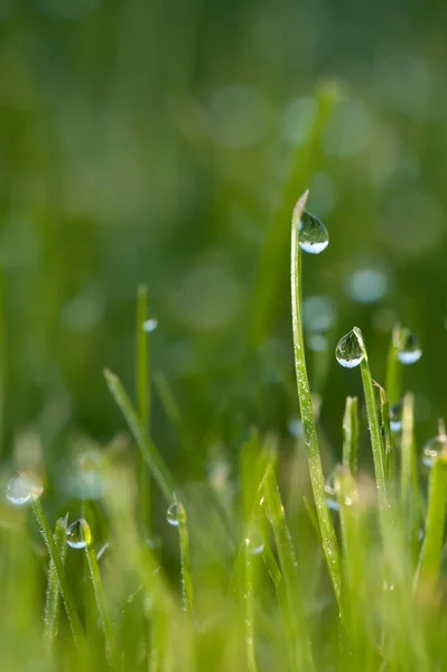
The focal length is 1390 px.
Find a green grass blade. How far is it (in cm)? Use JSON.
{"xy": [308, 411], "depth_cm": 8.2}
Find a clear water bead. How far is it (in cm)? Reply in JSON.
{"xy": [313, 234], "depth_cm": 9.2}
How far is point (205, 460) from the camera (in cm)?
11.0
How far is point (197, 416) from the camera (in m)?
0.123
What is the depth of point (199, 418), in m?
0.123
